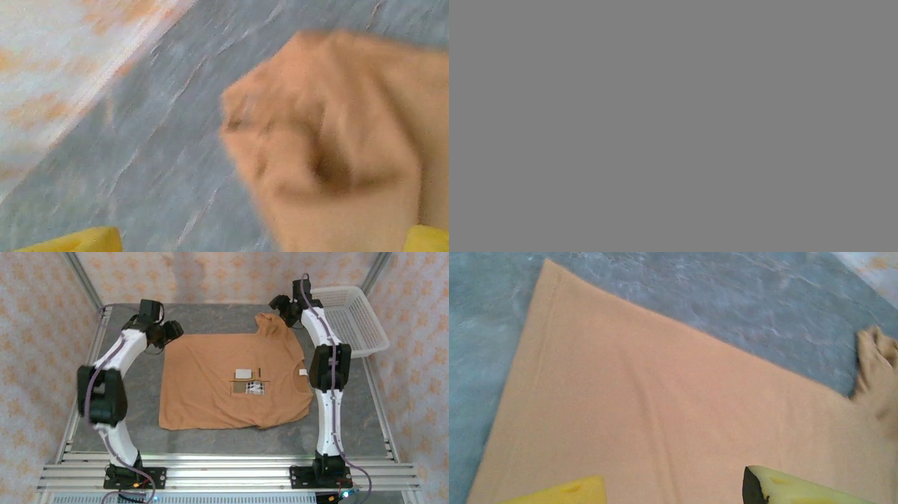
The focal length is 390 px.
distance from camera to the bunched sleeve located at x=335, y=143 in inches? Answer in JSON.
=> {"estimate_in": 7.0}
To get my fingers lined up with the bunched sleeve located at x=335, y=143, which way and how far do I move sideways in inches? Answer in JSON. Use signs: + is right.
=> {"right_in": 1.4}
